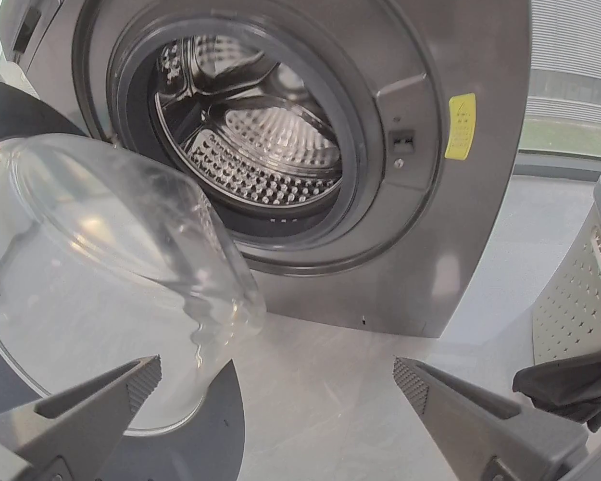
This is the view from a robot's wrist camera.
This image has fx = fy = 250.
Q: How far into the scene is the spot at pixel (210, 190), counting from the camera (meters)? A rough figure will do. Leave out the unit.
A: 0.42
Q: Give me the difference in range between the spot at pixel (248, 354) and the spot at pixel (129, 96), the first being farther. Measure in meters. A rough figure will do. Leave out the unit.
A: 0.37
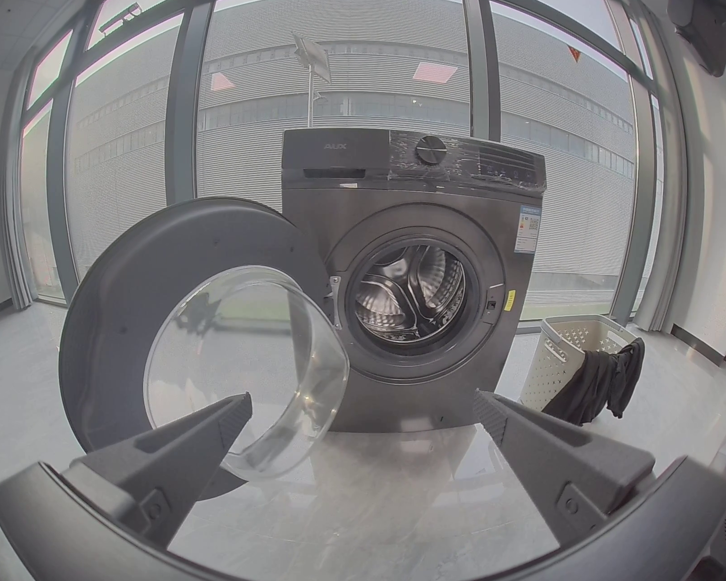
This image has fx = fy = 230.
Q: How far into the scene is the spot at pixel (425, 84), counting from the camera (meters)? A rough figure will do. Leave out the unit.
A: 0.86
Q: Give me the difference in range between the spot at pixel (178, 123) and the spot at pixel (382, 411), the first being farther. Measure in meters. A rough figure will do. Leave out the unit.
A: 0.12
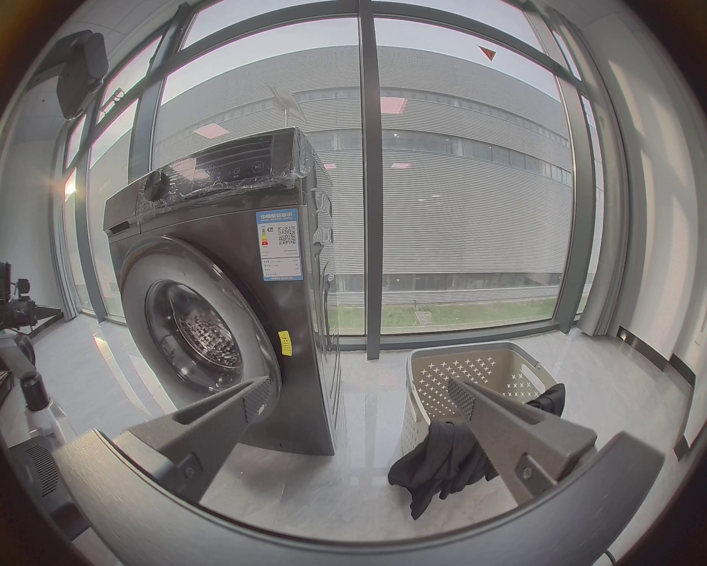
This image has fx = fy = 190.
Q: How far into the scene is the spot at pixel (364, 420), counting from the camera (meters)? A rough figure will do. Leave out the unit.
A: 0.63
Q: Give me the difference in range between the spot at pixel (365, 346) and the spot at pixel (291, 250), the first being farther. Measure in meters. A rough figure will do. Leave out the unit.
A: 0.75
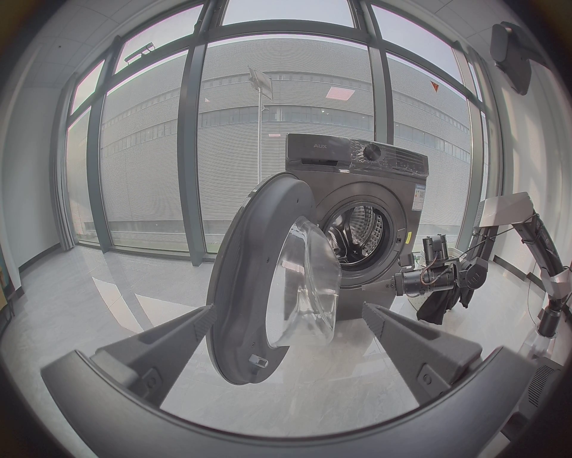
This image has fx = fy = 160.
Q: How far into the scene is the spot at pixel (256, 128), counting from the camera (meters)? A rough figure will do. Leave out the unit.
A: 1.01
Q: Give me the difference in range between the spot at pixel (250, 144) and the spot at pixel (386, 211), the first being farther. Measure in meters. A rough figure will do. Leave out the unit.
A: 0.51
